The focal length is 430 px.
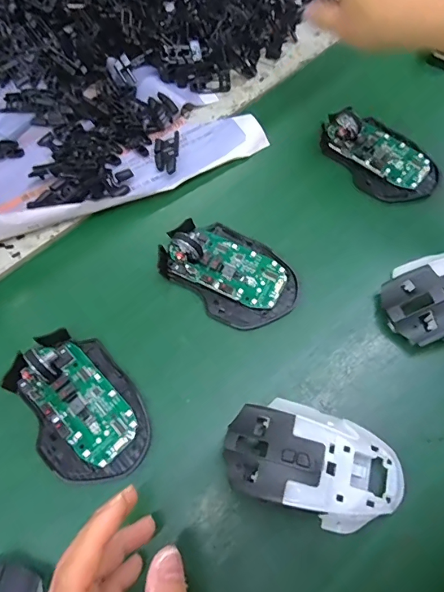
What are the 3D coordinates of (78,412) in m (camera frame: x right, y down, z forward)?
(-0.101, 0.082, 0.308)

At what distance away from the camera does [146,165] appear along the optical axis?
0.396m

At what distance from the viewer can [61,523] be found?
0.314 meters

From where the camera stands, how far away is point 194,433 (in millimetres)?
310

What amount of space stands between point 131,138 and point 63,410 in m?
0.250

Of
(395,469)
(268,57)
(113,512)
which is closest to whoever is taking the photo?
(113,512)

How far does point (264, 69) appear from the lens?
44.0 centimetres

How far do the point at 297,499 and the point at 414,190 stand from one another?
0.893 ft

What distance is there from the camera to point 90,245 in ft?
1.236

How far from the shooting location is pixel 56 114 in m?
0.418

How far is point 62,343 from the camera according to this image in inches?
12.87

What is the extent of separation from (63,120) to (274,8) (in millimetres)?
257

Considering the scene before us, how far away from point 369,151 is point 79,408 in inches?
12.85

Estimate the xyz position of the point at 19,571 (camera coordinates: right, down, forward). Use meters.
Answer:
(-0.120, 0.163, 0.266)

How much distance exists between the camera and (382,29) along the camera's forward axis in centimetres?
29.6

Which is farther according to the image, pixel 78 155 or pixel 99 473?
pixel 78 155

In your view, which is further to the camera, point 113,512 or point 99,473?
point 99,473

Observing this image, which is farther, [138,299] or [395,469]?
[138,299]

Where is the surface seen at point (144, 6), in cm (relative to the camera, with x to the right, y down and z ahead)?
(-8.4, -31.7, 45.2)

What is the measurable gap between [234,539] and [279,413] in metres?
0.086

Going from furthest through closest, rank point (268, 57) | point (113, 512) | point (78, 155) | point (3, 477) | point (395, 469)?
point (268, 57) → point (78, 155) → point (3, 477) → point (395, 469) → point (113, 512)

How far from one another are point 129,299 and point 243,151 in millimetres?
173

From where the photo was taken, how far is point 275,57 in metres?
0.439
